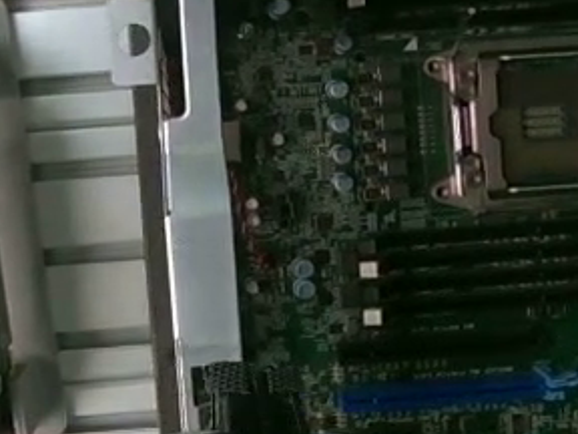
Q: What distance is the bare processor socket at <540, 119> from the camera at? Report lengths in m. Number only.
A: 0.361
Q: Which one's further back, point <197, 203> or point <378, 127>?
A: point <378, 127>
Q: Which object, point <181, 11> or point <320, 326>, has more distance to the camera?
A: point <320, 326>
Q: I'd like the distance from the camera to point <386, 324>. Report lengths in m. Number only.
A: 0.361
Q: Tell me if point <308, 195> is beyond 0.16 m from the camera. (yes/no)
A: Yes
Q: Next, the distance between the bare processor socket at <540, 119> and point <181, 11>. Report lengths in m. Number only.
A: 0.206
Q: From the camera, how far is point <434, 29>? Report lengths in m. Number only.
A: 0.354
